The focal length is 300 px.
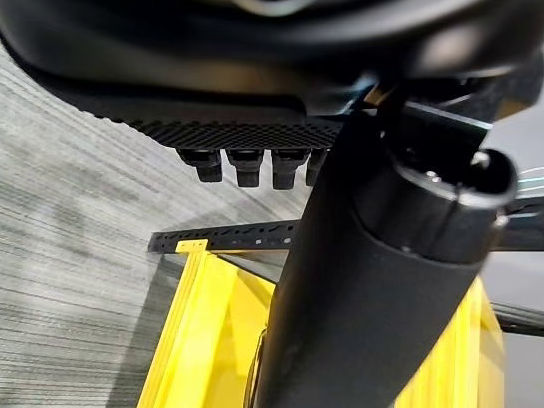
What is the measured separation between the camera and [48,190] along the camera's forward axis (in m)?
0.556

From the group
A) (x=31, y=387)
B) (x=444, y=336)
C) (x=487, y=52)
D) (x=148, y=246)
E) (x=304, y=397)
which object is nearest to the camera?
(x=487, y=52)

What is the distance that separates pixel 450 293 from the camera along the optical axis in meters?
0.061

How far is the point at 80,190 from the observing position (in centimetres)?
59.5

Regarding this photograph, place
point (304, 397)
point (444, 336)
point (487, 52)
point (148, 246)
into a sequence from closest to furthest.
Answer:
point (487, 52), point (304, 397), point (444, 336), point (148, 246)

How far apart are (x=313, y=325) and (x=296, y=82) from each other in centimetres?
5.4

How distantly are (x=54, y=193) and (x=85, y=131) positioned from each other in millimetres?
140

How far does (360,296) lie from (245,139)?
0.184ft

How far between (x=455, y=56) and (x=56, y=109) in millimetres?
709

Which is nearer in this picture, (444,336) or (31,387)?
(444,336)

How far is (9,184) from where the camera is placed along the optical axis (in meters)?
0.515

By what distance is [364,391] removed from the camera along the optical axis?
7.7 centimetres

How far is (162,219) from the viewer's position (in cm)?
71.5

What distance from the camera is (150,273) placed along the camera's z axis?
2.229 ft

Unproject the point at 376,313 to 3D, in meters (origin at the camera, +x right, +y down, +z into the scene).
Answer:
(0.023, 0.024, 0.065)

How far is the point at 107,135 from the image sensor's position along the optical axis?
0.642 meters

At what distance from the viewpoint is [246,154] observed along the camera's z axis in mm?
146

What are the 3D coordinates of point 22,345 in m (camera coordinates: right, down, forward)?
(-0.427, 0.242, 0.506)

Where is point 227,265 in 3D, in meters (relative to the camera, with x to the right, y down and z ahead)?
(-0.086, 0.120, 0.584)

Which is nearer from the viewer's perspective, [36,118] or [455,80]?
[455,80]

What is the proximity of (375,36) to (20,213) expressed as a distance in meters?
0.660

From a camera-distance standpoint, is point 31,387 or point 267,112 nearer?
point 267,112

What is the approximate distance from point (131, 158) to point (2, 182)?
23.0 cm
